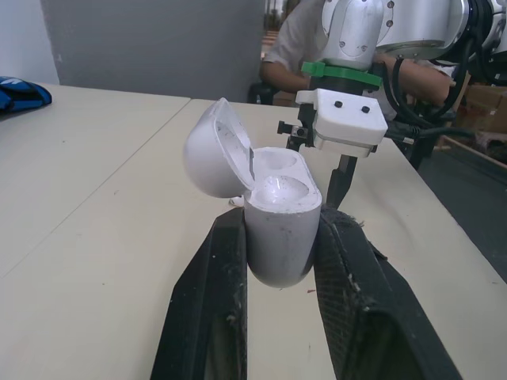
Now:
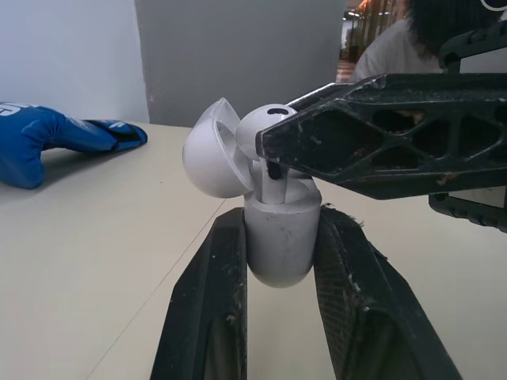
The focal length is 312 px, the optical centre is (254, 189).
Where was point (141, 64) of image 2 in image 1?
[43, 14]
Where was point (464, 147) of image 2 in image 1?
moved
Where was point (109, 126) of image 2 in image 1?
[1, 82]
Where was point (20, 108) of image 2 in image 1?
out of view
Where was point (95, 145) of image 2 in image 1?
out of view
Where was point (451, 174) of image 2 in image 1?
moved
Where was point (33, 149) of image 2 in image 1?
out of view
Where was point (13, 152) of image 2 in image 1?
out of view
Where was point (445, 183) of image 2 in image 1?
moved
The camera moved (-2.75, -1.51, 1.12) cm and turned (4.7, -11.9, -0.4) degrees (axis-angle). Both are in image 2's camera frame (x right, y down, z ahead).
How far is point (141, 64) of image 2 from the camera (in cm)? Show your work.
In image 1: (43, 14)
Lens distortion: small
Without the rotation = (43, 14) rotated by (-4.7, 11.9, 0.4) degrees = (134, 61)
Disparity in x = 134 - 141 = -7 px, too small to triangulate
Estimated depth ≈ 82.1 cm
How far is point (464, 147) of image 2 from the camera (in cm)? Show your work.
In image 1: it moved, so can't triangulate
Estimated depth ≈ 6.4 cm
